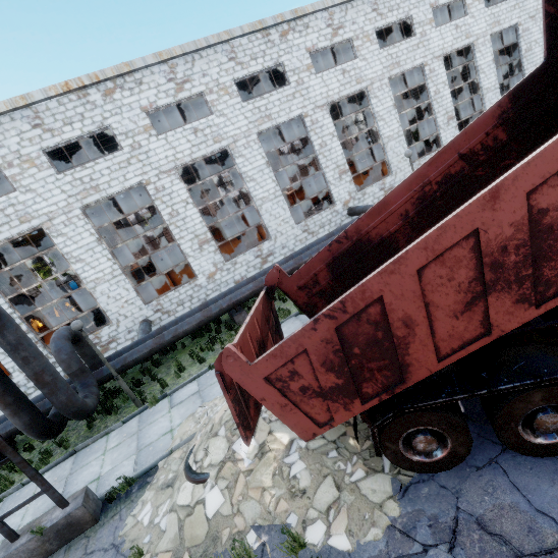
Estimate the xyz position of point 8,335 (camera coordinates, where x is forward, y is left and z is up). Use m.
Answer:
(8.57, 6.78, -1.44)

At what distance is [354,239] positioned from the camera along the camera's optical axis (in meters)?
6.38

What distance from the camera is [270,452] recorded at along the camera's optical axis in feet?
18.6

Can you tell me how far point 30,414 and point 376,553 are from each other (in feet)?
30.7

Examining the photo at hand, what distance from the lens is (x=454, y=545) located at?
150 inches

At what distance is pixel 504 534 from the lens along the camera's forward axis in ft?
12.0

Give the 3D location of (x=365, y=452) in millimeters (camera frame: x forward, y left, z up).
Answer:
(5423, -1499, -3005)

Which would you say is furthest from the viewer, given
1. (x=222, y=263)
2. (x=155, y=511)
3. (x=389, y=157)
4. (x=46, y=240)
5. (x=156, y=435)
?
(x=46, y=240)

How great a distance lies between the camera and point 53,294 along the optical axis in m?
49.0

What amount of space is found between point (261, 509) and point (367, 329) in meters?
3.76

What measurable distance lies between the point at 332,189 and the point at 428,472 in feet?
54.4

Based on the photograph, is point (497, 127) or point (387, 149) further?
point (387, 149)

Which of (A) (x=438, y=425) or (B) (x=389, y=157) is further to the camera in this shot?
(B) (x=389, y=157)

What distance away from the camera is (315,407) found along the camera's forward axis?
14.4 feet

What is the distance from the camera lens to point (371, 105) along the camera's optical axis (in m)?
19.4

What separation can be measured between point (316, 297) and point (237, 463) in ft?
11.6

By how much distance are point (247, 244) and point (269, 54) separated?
998 cm

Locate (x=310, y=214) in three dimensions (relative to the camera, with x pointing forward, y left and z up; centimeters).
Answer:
(2901, -284, 568)

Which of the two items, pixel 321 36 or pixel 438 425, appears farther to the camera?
pixel 321 36

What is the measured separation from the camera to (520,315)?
329cm

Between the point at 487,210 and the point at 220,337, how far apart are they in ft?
35.7

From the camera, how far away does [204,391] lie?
32.9ft

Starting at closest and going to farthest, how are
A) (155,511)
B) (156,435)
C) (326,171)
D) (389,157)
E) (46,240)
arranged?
(155,511) → (156,435) → (326,171) → (389,157) → (46,240)
